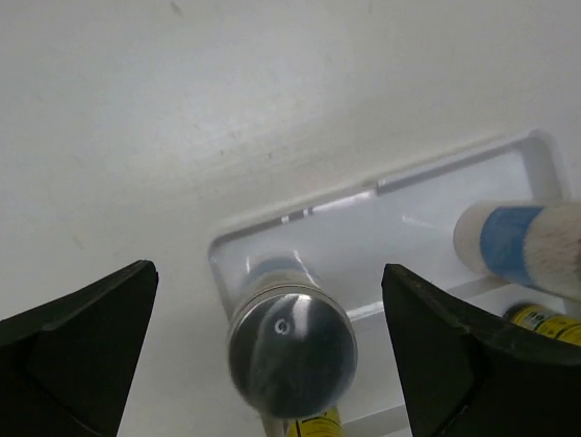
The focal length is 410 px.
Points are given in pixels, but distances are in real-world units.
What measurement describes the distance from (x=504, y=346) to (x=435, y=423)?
0.036m

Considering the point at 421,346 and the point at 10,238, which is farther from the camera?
the point at 10,238

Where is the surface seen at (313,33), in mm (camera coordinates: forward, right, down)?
(325, 18, -146)

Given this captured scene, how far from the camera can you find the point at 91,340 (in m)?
0.100

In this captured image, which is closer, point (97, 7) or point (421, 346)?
point (421, 346)

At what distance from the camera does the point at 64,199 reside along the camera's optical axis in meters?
0.316

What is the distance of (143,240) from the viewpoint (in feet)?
1.056

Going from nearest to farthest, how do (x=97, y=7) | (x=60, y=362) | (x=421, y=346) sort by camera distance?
(x=60, y=362) → (x=421, y=346) → (x=97, y=7)

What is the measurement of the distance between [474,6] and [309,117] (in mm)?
161

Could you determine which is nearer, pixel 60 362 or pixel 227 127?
pixel 60 362

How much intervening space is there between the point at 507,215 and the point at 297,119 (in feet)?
0.551

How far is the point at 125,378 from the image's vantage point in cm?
12.2

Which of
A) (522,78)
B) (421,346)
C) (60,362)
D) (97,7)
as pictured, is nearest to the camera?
(60,362)

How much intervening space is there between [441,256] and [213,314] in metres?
0.191

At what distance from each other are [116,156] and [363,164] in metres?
0.197

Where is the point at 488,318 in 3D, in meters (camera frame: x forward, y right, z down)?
(0.093, 0.045, 0.023)

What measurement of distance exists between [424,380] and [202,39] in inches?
11.76

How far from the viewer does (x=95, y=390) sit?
0.102 m

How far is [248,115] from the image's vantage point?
32.4cm

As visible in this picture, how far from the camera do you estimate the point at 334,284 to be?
33.0cm

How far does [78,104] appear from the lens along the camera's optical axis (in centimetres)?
31.4

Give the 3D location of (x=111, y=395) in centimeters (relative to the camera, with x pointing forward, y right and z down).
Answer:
(11.2, -5.0, 5.0)

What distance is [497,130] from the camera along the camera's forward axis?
13.36 inches
